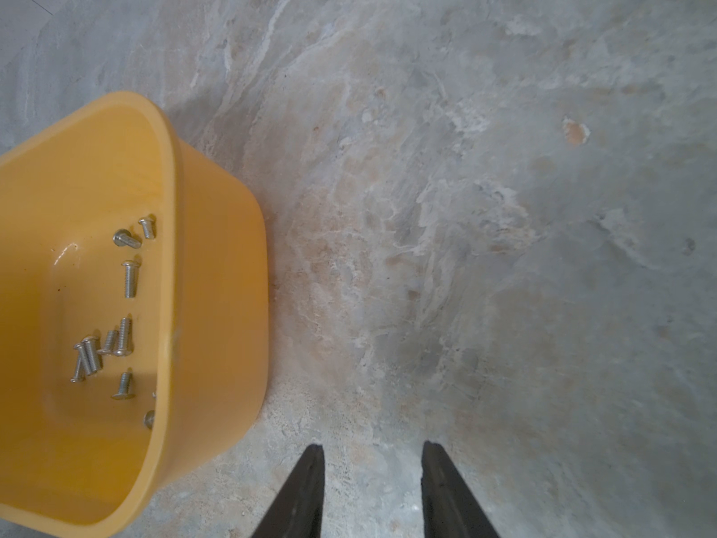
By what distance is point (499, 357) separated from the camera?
11.8 cm

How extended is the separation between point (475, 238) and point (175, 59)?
25.7 centimetres

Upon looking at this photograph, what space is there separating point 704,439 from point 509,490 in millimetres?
63

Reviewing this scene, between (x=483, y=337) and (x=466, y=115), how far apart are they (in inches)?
3.67

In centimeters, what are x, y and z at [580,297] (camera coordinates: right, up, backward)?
(8.4, -1.0, -10.9)

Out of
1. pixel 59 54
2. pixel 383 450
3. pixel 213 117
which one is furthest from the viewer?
pixel 59 54

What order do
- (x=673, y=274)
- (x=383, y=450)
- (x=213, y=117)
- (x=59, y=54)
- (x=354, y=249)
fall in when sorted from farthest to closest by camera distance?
(x=59, y=54), (x=213, y=117), (x=354, y=249), (x=383, y=450), (x=673, y=274)

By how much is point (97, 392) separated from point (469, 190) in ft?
0.920

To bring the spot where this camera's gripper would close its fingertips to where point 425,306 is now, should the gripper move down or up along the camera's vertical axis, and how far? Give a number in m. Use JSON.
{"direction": "up", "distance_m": 0.039}

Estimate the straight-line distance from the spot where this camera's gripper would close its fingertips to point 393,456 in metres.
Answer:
0.045

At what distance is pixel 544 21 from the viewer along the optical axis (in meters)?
0.130

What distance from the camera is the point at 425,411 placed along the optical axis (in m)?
0.127

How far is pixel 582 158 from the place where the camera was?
0.116 meters

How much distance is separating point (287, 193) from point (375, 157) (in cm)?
5.5

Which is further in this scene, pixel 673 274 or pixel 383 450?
pixel 383 450

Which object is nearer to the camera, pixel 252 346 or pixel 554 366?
pixel 554 366

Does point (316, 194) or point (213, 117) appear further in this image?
point (213, 117)

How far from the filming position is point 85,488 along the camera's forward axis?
0.497ft

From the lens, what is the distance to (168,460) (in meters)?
0.097

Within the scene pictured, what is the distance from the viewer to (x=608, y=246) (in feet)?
0.355

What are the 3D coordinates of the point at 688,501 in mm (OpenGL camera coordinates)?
(106, -69, -88)

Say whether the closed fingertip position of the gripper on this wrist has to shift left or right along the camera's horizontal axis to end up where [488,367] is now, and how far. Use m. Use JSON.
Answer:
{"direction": "right", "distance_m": 0.048}

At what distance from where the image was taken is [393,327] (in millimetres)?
139

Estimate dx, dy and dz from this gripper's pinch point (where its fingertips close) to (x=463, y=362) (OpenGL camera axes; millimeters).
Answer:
(39, 18, -31)

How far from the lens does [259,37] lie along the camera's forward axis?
20.5 cm

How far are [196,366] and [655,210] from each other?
17.0 cm

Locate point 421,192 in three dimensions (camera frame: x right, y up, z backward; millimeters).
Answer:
(30, 33, -143)
